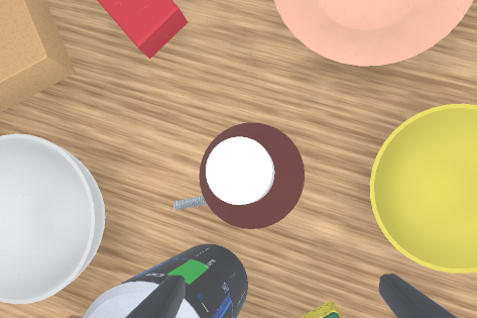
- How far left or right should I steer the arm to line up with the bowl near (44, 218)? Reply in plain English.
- Around 19.8 cm to the left.
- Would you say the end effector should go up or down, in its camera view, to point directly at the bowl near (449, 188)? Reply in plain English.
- Move up in the image.
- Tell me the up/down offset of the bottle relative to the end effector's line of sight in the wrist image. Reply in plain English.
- You need 3.8 cm up.
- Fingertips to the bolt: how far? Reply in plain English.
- 15.3 cm in a straight line.
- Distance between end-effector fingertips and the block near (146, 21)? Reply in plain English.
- 23.2 cm from the fingertips.
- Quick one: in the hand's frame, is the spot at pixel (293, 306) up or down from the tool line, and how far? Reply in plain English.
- About 8.3 cm down.
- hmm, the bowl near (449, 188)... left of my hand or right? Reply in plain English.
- For the bowl near (449, 188), it's right.
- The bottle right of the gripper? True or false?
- False.
